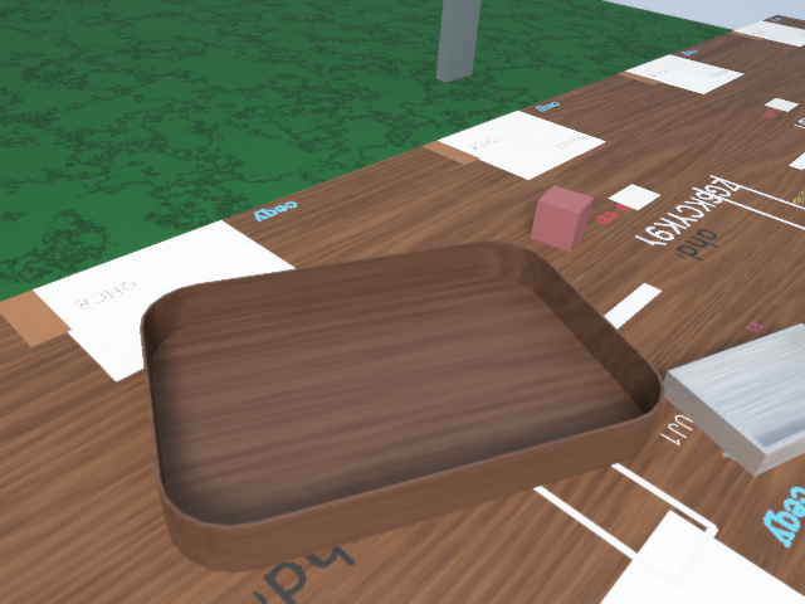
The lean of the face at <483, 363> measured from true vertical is 90 deg.
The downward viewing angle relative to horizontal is 36 deg.
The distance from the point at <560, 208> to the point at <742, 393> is 0.159 meters.
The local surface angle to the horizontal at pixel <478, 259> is 90 deg.
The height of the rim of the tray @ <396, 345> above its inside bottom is 0.024 meters.
